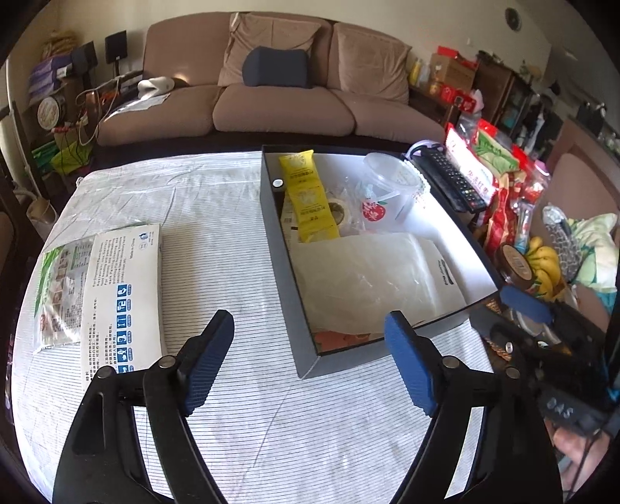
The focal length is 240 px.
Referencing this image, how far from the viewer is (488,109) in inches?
57.04

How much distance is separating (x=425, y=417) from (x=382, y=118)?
1201mm

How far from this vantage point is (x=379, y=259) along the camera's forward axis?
0.285 m

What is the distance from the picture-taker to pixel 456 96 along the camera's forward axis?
1.389 m

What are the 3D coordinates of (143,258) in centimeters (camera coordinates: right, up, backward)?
(-23.9, -1.3, -29.1)

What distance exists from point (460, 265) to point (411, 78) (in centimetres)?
186.1

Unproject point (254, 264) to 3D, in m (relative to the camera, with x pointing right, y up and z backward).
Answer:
(-0.081, -0.022, -0.352)

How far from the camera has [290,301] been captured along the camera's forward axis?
0.238 metres

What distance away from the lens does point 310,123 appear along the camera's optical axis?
937 millimetres

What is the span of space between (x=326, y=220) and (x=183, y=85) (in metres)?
1.369

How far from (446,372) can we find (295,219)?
0.334 m

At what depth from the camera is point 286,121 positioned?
0.910 m

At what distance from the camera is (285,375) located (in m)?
0.258

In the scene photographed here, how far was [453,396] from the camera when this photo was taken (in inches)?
2.14

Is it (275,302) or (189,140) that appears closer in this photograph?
(275,302)

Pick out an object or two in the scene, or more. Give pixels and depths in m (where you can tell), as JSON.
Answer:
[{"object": "remote", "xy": [450, 178], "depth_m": 0.392}, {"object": "white plastic bag pack", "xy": [368, 287], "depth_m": 0.260}, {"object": "dark box", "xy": [287, 279]}, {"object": "yellow packet", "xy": [310, 194], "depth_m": 0.388}, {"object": "clear cup", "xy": [391, 186]}, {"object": "green printed bag", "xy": [58, 287]}]

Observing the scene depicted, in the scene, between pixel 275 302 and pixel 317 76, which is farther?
pixel 317 76

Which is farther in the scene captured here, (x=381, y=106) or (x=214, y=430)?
(x=381, y=106)
